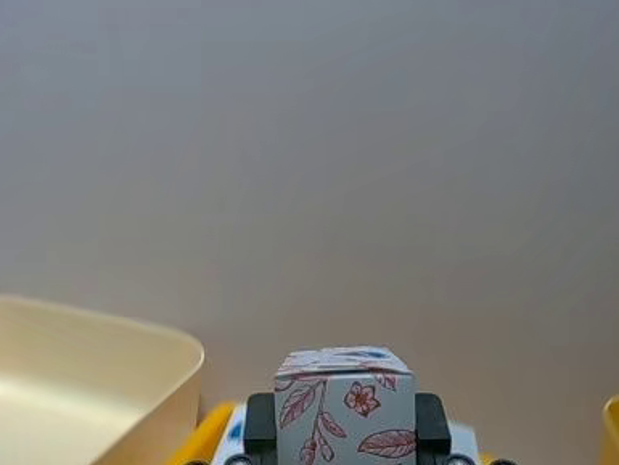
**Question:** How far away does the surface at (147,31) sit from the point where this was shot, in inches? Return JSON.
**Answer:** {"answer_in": 16.9}

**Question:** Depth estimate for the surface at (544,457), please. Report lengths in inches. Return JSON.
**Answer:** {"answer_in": 16.1}

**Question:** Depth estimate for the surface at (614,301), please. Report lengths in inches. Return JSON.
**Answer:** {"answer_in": 14.7}

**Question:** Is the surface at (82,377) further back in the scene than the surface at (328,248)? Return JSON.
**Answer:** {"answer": true}

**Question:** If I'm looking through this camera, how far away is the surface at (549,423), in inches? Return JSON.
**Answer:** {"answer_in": 15.8}

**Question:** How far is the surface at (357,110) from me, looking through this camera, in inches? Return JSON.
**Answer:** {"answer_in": 15.6}

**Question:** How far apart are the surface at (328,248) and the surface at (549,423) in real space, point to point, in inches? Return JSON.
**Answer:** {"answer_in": 7.3}

